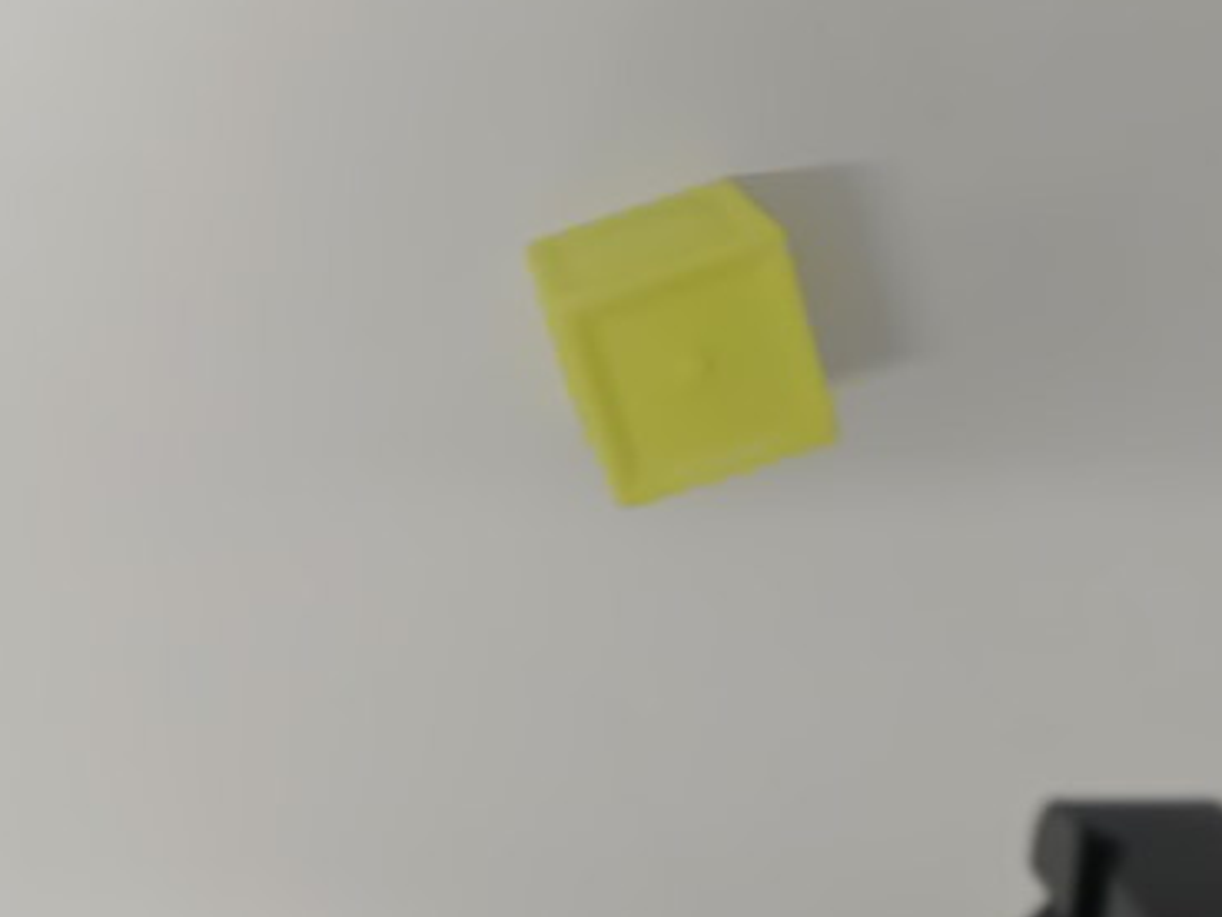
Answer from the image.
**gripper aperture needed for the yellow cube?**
roughly 2 in

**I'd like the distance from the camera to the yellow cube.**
roughly 15 in

